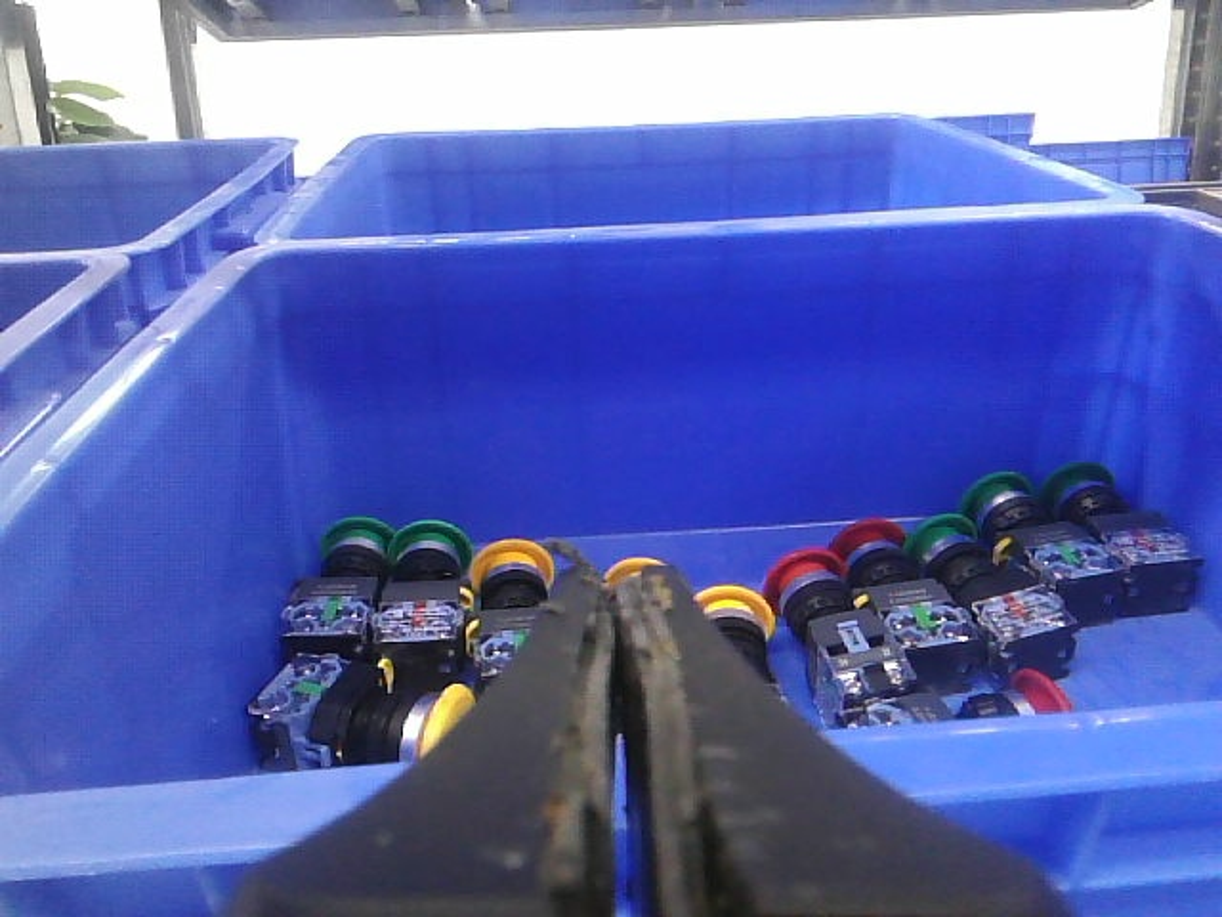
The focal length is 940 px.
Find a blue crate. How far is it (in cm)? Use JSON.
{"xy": [663, 172], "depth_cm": 68.1}
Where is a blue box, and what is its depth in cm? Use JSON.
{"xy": [235, 182], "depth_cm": 55.4}
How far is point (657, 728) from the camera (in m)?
0.087
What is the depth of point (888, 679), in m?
0.349
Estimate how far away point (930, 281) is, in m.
0.435
